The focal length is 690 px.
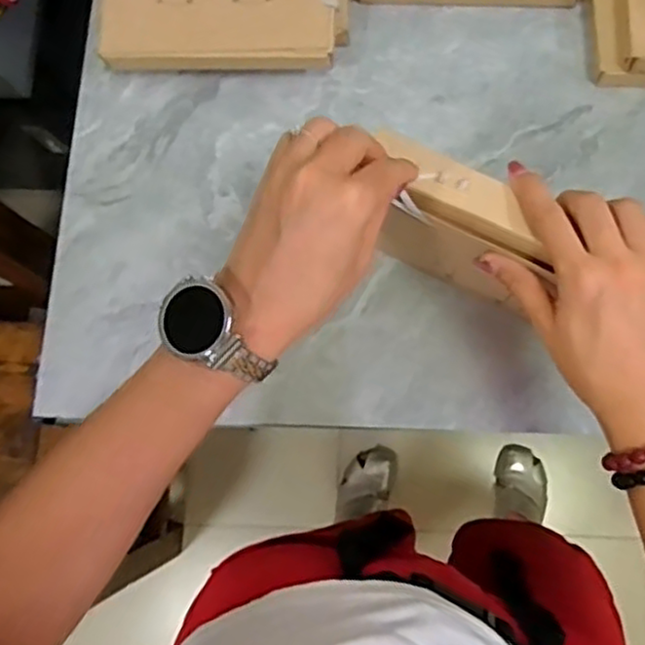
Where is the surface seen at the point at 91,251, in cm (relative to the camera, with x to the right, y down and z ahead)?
(-22.5, -7.1, 69.4)

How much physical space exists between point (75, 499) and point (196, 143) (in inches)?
16.93

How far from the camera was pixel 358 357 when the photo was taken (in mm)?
648

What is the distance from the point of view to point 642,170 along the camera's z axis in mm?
629

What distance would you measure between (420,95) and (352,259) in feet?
1.23

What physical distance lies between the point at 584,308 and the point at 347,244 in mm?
138

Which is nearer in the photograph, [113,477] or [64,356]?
[113,477]

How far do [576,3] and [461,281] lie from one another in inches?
12.81

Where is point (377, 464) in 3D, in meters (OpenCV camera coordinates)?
(0.114, 0.282, 1.404)

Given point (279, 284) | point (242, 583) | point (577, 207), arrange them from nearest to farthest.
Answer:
point (279, 284)
point (577, 207)
point (242, 583)

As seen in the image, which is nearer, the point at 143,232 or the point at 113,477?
the point at 113,477

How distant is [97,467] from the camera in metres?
0.36

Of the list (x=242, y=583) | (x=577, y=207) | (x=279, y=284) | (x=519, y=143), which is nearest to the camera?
(x=279, y=284)

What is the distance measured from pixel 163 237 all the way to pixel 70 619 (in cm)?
37.3

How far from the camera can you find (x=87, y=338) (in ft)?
2.26

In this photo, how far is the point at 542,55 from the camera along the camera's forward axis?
0.66 m

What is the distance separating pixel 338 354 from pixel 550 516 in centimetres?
87.6

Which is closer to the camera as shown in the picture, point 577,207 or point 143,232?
point 577,207

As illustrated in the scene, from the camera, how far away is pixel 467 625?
412 mm

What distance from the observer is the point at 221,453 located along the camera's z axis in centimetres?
146.3

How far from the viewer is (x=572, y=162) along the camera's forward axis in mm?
630

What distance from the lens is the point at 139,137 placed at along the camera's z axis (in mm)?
716

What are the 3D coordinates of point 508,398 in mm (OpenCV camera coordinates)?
(170, 68, 620)
